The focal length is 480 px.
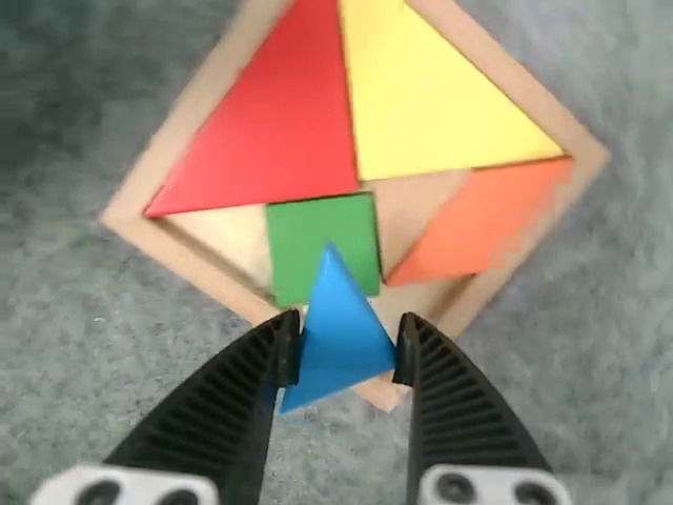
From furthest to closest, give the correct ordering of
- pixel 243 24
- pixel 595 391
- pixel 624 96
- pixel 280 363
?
pixel 595 391
pixel 624 96
pixel 243 24
pixel 280 363

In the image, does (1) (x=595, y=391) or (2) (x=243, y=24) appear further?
(1) (x=595, y=391)

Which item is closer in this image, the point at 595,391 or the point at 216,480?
the point at 216,480

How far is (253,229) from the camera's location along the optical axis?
0.164 m

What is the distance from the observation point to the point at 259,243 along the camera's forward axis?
16.4cm

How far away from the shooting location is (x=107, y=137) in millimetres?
154

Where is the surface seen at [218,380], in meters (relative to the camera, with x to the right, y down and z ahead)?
(-0.023, 0.027, 0.098)

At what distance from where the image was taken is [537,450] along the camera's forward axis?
0.082 meters

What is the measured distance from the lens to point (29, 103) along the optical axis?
149 millimetres

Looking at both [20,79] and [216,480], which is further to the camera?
[20,79]

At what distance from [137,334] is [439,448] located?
125 mm

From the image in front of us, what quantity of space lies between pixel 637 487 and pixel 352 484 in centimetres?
12.8

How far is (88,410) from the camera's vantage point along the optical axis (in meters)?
0.177

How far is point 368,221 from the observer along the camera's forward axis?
6.25 inches

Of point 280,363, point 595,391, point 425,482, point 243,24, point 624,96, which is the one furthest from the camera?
point 595,391

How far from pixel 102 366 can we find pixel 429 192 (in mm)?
132

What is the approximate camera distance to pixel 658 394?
0.653 ft

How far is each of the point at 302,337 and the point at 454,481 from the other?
0.056 metres

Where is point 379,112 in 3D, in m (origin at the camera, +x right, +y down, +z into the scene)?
(0.015, -0.043, 0.151)

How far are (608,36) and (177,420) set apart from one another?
17.5 cm

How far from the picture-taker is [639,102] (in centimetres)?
16.8

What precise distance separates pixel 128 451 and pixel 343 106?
111 mm

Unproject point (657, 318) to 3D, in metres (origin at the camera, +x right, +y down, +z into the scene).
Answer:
(0.130, 0.028, 0.190)
